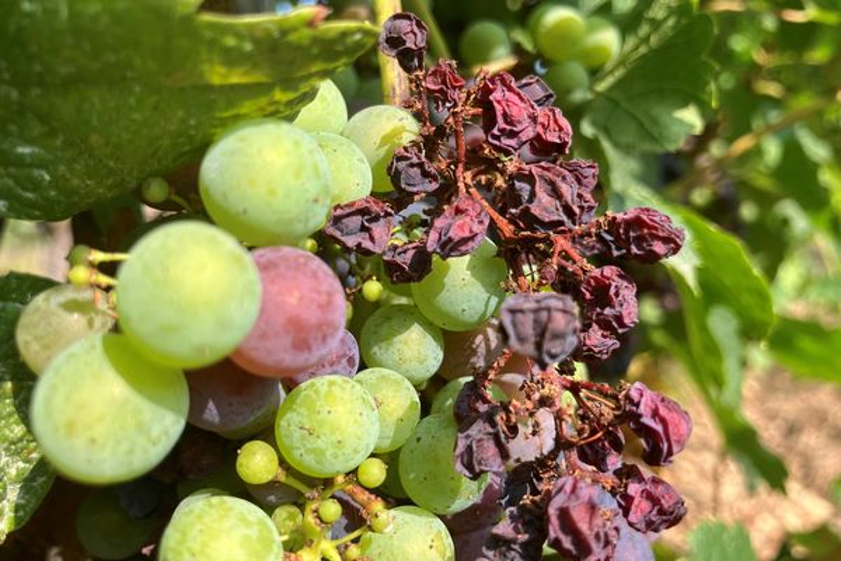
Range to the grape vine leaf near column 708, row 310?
About 22.6 cm from the camera.
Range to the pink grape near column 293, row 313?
About 12.9 cm from the camera.
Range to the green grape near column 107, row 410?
About 12.3 cm from the camera.
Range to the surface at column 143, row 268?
About 12.0 cm from the camera.
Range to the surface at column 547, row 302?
About 13.0 cm from the camera.
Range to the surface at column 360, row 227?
About 14.7 cm from the camera.
